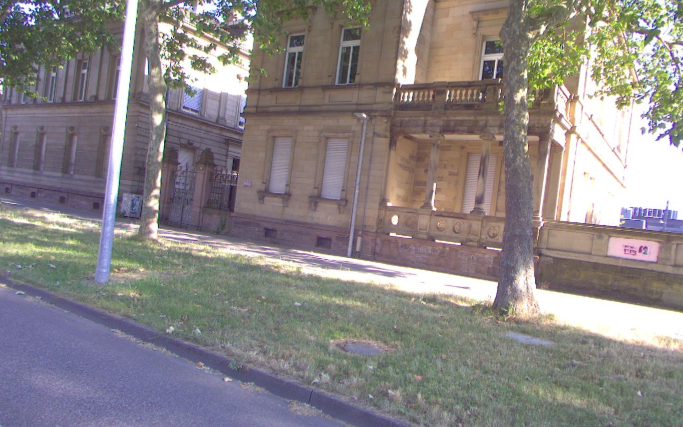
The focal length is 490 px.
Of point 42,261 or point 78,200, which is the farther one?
point 78,200

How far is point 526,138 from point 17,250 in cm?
996

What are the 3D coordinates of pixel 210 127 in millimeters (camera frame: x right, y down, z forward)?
(-6984, -4445, 27720)

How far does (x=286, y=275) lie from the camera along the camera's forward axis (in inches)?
395

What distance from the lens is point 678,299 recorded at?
10777 millimetres

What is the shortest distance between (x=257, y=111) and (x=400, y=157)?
6383 millimetres

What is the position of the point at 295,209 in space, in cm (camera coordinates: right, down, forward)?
(-160, -13, 1809)

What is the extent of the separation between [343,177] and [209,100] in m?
13.6

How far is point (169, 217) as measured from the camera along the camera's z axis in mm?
23082

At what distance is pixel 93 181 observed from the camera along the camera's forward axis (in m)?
26.8

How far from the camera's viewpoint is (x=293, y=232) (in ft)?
59.3

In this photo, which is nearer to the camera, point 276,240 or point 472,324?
point 472,324

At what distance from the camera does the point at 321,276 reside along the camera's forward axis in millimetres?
10308

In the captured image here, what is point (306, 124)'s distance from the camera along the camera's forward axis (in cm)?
1812

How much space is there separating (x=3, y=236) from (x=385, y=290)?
9.36 metres

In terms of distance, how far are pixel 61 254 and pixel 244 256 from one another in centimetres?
408

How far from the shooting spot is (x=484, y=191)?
1395 centimetres

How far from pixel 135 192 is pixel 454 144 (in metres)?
16.0

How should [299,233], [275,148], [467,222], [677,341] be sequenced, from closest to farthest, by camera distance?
[677,341]
[467,222]
[299,233]
[275,148]

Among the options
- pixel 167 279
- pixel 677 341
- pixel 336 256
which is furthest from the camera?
pixel 336 256

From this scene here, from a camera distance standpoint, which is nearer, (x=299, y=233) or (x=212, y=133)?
(x=299, y=233)

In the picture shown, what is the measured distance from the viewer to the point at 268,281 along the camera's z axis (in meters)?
9.17

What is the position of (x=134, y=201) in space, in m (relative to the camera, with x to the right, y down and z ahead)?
(-9.44, -0.52, 23.88)
